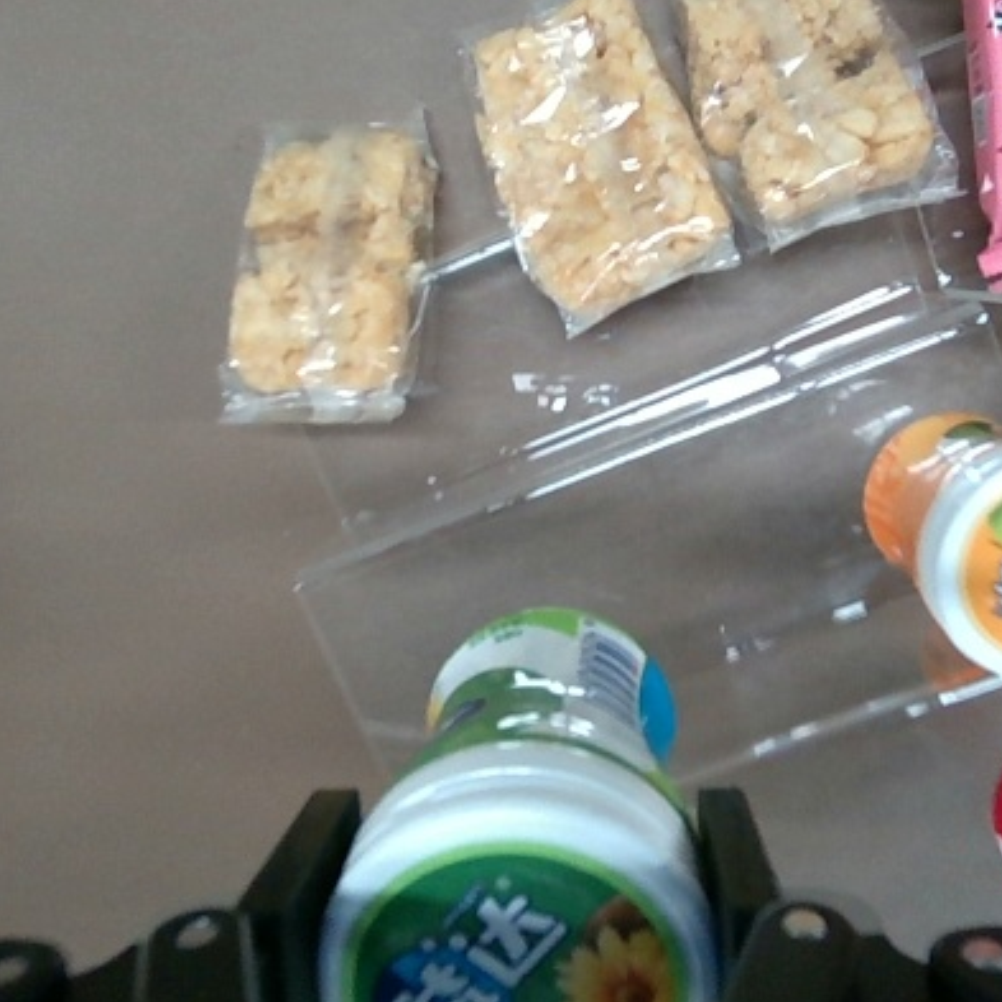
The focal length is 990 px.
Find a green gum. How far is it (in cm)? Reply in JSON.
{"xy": [516, 942], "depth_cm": 12.6}
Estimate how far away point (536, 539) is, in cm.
39.6
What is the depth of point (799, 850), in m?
0.415
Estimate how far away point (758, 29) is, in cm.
32.8
